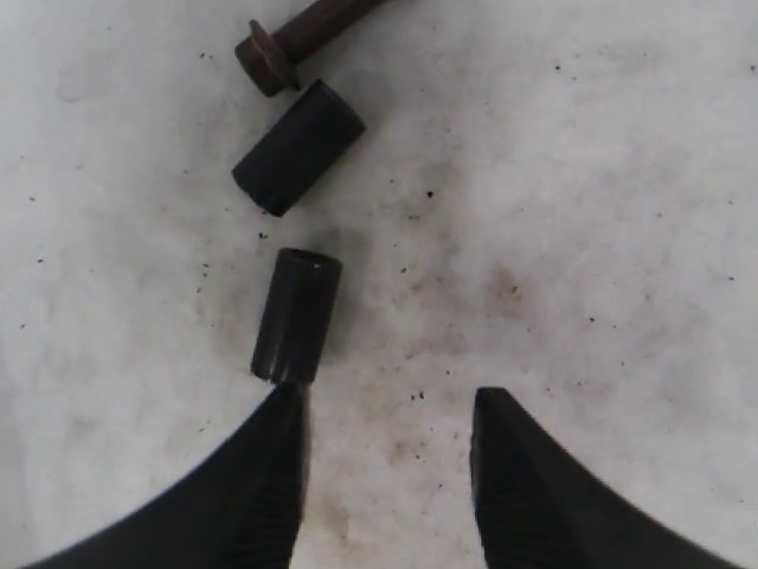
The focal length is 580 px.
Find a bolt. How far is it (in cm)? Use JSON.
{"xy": [269, 58], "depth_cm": 14.6}
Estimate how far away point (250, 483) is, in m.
0.078
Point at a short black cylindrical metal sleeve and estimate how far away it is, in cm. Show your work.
Location: (299, 308)
Endpoints: (264, 310), (327, 326)
Span in pixels = sqrt((327 - 264)**2 + (326 - 310)**2) = 65 px
True span ~ 1.7 cm
Distance = focal length * true span / span in pixels = 580 * 1.7 / 65 = 15.2 cm
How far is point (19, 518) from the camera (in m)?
0.184
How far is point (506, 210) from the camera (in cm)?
15.6
